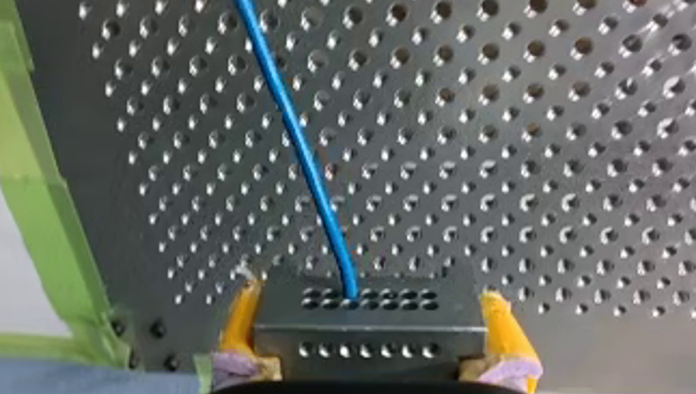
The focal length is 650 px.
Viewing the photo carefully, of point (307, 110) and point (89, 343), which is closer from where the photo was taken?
point (307, 110)

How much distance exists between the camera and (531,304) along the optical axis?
36.3 cm

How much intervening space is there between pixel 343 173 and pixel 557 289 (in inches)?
5.29

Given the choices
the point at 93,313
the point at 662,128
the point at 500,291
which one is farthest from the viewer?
the point at 93,313

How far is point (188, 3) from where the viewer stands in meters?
0.308

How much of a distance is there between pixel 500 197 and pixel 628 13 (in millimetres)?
104

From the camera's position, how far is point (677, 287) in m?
0.341

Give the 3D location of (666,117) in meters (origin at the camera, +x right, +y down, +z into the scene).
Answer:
(0.146, -0.036, 0.295)

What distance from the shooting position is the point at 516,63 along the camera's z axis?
29.5 centimetres

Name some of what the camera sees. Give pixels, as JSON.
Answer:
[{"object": "dark connector", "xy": [367, 313]}]

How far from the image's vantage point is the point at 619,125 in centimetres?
30.5

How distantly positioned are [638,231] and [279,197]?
18.9 cm

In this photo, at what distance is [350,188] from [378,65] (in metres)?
0.071

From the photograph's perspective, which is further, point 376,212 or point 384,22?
point 376,212

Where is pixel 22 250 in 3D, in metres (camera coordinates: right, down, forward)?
(-0.204, 0.034, 0.414)

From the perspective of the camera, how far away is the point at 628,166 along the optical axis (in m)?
0.311

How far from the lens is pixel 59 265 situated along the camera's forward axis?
41.2 cm

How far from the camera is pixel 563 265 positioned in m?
0.351
